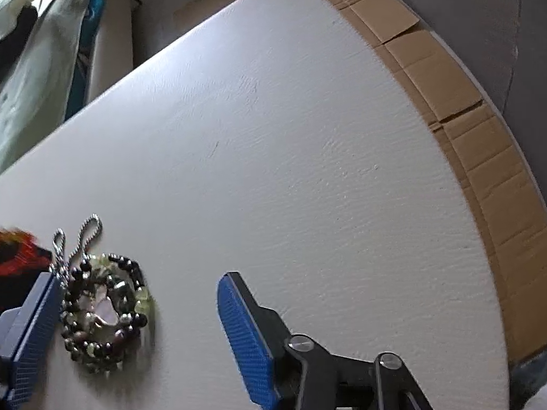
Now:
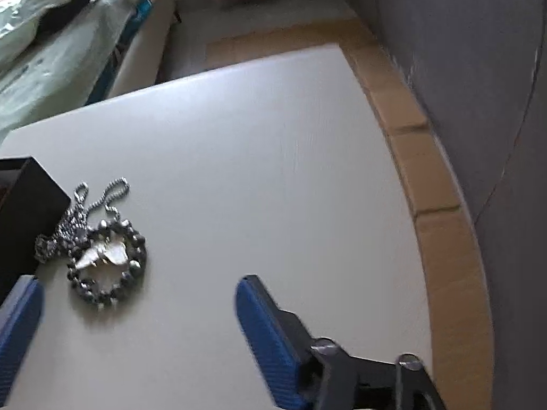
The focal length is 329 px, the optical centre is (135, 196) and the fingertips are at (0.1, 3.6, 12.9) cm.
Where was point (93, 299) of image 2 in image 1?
[97, 368]
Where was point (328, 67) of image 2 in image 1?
out of view
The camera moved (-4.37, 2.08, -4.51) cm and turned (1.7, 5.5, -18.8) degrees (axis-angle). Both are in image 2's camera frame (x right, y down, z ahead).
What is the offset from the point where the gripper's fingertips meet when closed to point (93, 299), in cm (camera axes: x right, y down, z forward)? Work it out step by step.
Same point in image 1: (97, 368)
Lens distortion: too large to triangulate
Estimated depth: about 20.3 cm
Right of the camera: about -2.7 cm
Down from the camera: about 6.6 cm
Offset = (right, down, depth) - fingertips = (-2.7, 6.6, 20.3) - (0.1, 3.6, 12.9) = (-2.8, 3.0, 7.4) cm
Is that point where the fingertips would close? no
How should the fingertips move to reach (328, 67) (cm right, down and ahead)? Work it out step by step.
Same point in image 1: out of view, so can't triangulate
Estimated depth: about 23.2 cm
Right of the camera: about 16.7 cm
Down from the camera: about -11.2 cm
Offset = (right, down, depth) - fingertips = (16.7, -11.2, 23.2) - (0.1, 3.6, 12.9) = (16.6, -14.8, 10.3) cm
Is that point where the fingertips would close? no
